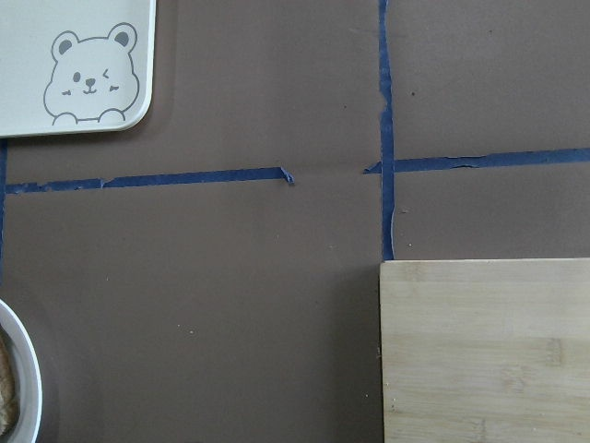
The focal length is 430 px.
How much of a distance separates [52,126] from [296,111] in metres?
0.249

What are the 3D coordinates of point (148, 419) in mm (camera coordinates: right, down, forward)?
(-130, 177, 376)

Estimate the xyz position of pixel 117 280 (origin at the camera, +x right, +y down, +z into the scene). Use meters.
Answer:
(-0.165, 0.056, 0.395)

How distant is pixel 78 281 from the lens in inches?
15.94

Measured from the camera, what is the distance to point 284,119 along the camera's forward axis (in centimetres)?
36.5

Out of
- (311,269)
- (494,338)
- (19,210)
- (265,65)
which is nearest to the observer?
(494,338)

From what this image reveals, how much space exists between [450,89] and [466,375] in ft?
0.701

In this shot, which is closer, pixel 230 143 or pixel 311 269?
pixel 311 269

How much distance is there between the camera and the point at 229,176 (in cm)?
37.4

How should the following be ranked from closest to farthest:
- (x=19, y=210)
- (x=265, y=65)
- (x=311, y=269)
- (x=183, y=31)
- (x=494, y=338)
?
(x=494, y=338), (x=311, y=269), (x=265, y=65), (x=183, y=31), (x=19, y=210)

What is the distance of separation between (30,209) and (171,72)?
197 mm

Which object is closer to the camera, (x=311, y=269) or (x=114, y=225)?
(x=311, y=269)

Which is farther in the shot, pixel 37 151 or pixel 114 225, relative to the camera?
pixel 37 151

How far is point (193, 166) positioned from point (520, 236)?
274 millimetres

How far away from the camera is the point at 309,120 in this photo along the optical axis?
35.9cm

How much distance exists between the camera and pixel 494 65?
32.6cm

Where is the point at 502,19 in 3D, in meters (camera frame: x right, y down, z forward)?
(0.160, -0.154, 0.327)

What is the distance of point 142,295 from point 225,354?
9.5 cm

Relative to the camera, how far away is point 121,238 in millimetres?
397

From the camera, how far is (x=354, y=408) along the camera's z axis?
0.332 m

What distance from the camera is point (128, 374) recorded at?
1.260ft

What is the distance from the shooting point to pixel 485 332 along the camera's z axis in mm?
298

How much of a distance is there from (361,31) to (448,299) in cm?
22.6
